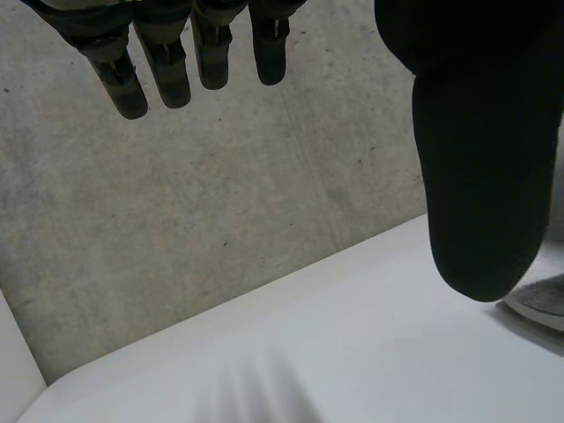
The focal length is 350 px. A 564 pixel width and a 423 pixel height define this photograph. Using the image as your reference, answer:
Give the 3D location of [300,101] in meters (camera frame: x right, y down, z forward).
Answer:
(0.033, -0.218, 0.667)

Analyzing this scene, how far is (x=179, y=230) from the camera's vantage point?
621 mm

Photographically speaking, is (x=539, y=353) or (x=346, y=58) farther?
(x=346, y=58)

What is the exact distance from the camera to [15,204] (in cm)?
56.3

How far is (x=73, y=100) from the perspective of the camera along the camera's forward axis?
58.0 centimetres

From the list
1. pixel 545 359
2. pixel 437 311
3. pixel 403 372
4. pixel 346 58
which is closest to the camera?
pixel 545 359

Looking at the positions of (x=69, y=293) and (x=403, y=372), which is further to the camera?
(x=69, y=293)

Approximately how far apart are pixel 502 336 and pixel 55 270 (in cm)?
63.5

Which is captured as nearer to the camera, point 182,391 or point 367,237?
point 182,391

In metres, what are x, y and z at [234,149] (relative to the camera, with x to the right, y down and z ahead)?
(-0.089, -0.121, 0.641)

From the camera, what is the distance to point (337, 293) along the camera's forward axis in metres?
0.474

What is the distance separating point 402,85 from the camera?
0.715m

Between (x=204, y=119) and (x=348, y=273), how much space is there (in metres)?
0.372

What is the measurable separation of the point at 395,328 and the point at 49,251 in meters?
0.557

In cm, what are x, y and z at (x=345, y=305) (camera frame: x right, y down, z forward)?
(7.9, 11.3, 43.1)

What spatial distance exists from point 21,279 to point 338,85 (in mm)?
664

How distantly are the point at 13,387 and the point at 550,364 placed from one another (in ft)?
2.084

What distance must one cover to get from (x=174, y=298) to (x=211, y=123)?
0.323 metres

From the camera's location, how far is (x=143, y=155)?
0.606 metres

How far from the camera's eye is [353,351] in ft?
1.067

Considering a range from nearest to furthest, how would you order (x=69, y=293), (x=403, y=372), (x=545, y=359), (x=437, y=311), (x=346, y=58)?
(x=545, y=359), (x=403, y=372), (x=437, y=311), (x=69, y=293), (x=346, y=58)

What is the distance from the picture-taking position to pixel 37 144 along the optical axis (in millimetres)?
569

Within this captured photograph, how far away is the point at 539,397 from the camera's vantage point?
200 mm
